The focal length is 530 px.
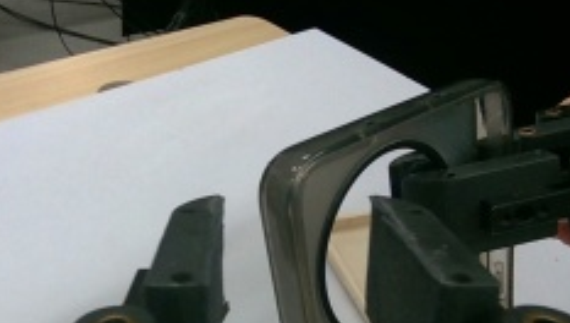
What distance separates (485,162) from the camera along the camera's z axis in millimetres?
147

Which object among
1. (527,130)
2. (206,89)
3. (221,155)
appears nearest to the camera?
(527,130)

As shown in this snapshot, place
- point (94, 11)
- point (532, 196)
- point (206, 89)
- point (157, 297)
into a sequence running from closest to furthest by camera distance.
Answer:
point (157, 297), point (532, 196), point (206, 89), point (94, 11)

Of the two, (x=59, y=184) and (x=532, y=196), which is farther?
(x=59, y=184)

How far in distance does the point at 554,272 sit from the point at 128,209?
0.289 meters

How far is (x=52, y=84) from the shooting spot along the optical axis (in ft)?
1.544

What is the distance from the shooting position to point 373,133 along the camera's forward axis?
123 mm

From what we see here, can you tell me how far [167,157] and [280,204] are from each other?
292 millimetres

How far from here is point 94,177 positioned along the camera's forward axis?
0.354 m

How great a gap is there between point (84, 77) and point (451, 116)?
0.423 metres

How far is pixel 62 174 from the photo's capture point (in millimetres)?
349

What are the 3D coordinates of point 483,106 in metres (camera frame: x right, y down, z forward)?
(0.054, -0.015, 0.150)

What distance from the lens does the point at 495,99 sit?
0.152 metres

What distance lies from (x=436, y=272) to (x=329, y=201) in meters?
0.041

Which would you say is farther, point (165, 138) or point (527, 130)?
point (165, 138)

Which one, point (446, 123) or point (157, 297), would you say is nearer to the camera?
point (157, 297)

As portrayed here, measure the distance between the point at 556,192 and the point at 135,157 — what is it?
29.8cm

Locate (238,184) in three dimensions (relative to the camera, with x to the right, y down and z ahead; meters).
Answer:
(-0.034, 0.017, 0.378)

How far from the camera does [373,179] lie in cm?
41.2

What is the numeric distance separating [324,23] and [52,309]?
1115 millimetres

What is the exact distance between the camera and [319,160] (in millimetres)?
110

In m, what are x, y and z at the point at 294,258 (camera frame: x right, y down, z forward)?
(0.002, 0.020, 0.110)

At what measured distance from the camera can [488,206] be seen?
139 millimetres
